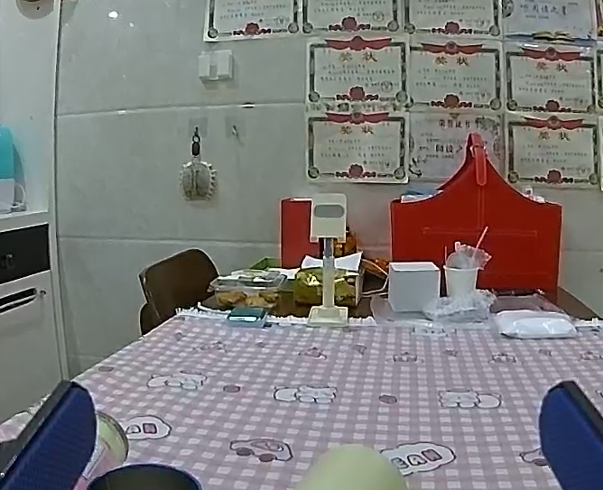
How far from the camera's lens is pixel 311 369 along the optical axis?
793 mm

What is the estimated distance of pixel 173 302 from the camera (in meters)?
1.162

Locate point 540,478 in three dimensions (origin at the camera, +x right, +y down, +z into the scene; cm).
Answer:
(22.6, 22.5, 46.5)

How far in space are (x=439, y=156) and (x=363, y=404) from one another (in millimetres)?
964

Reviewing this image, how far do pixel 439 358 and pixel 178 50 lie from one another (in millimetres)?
1214

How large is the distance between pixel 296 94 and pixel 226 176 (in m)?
0.310

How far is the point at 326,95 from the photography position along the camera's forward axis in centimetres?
151.1

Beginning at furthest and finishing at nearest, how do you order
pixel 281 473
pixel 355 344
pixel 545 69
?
pixel 545 69 > pixel 355 344 > pixel 281 473

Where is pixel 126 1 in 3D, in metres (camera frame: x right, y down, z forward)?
(-0.558, -0.768, 1.590)

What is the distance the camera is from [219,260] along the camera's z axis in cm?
162.8

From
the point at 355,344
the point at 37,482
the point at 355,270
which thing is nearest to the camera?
the point at 37,482

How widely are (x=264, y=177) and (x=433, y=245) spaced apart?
0.533 metres

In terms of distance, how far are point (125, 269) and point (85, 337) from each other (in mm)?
292

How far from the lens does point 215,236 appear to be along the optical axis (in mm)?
1622

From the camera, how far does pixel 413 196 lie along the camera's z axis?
4.547 feet

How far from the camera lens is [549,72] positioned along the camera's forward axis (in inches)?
54.47

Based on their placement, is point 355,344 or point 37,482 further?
point 355,344

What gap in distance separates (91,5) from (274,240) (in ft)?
3.217

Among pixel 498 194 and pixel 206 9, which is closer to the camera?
pixel 498 194

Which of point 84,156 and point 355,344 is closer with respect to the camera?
point 355,344

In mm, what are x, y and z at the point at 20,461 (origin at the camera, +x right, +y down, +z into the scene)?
(-47, 37, 80)

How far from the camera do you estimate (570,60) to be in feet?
4.479

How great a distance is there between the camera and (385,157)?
4.929 ft
